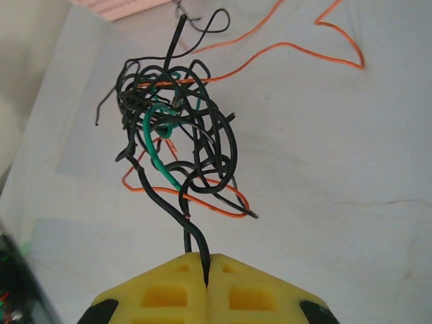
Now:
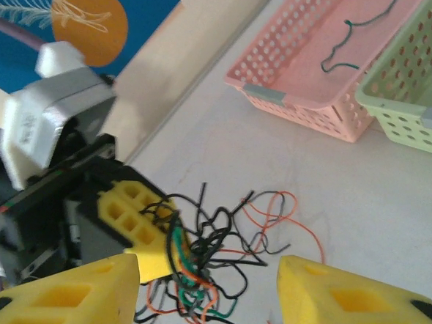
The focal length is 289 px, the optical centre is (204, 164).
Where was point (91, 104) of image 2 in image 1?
out of view
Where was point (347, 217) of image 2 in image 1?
[207, 55]
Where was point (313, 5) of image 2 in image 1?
out of view
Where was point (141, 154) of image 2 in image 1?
[23, 135]
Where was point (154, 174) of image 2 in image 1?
[38, 144]
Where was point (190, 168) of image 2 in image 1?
[68, 115]
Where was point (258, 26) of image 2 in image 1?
out of view
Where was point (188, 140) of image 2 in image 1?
[60, 92]
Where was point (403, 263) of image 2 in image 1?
[262, 57]
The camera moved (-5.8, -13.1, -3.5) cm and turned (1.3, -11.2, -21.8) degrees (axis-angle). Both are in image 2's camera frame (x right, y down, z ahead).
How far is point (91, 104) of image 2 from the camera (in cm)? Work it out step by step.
Same point in image 1: out of view, so can't triangulate
Depth by eye ≈ 13.7 cm
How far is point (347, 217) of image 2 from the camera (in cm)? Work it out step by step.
Same point in image 1: (207, 55)
Lens distortion: small
Corrected for the turn = (207, 55) rotated by (-1.3, 11.2, 21.8) degrees = (303, 79)
Shift in y = 79 − 217 = -138 px
Pixels from centre = 79 − 164 = -85 px
Depth = (focal length × move down − pixels from centre × move ahead) / shift = (289 × (-13.1) − (-85) × (-3.5)) / (-138) = (-3785.9 − 297.5) / (-138) = -4083.4 / (-138) = 29.6 cm
